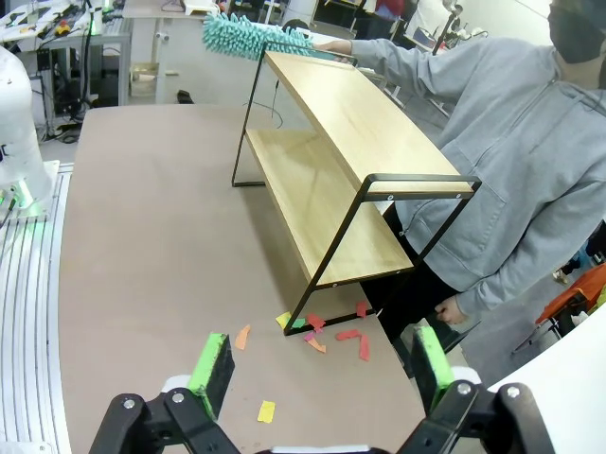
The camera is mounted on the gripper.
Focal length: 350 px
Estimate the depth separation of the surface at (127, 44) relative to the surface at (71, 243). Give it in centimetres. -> ~93.5 cm.
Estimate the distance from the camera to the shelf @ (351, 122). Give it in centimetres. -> ~43.1 cm.
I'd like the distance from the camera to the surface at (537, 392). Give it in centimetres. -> ~53.3 cm.
